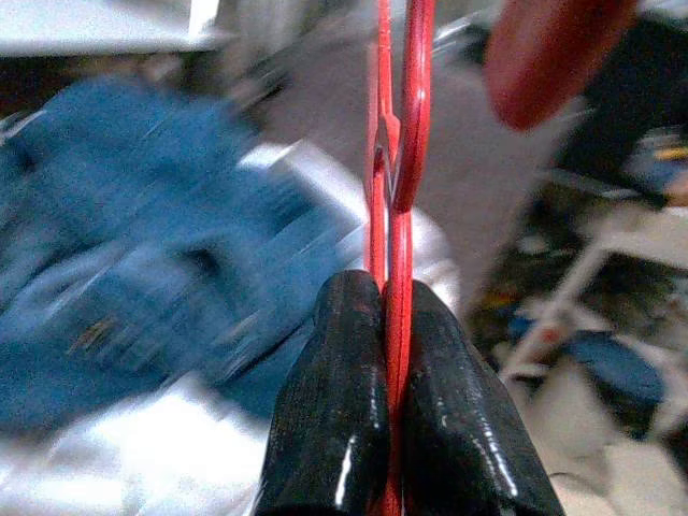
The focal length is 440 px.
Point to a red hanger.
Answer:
[400,128]

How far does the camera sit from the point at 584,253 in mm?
1103

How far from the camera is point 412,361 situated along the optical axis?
0.07 metres

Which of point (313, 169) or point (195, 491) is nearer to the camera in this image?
point (195, 491)

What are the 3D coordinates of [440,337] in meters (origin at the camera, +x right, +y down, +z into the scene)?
(0.015, 0.013, 0.069)

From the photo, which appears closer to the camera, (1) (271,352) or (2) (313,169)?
(1) (271,352)

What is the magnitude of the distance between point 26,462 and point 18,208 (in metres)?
0.13

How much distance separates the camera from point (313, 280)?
275 millimetres

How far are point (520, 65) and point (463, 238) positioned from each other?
1.510 feet

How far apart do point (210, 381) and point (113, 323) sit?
4.8 centimetres

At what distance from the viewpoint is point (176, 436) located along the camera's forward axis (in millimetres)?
183

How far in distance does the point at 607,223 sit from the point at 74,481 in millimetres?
1140

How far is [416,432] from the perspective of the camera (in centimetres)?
6.0

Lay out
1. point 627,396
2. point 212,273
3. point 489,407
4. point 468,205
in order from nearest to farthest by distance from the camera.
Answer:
point 489,407, point 212,273, point 468,205, point 627,396

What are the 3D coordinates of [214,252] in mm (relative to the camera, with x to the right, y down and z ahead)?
(-65, 0, 221)

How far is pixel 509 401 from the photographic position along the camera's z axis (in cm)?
6.3

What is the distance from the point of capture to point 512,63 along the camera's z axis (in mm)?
71

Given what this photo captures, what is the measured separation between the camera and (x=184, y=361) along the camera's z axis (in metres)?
0.19
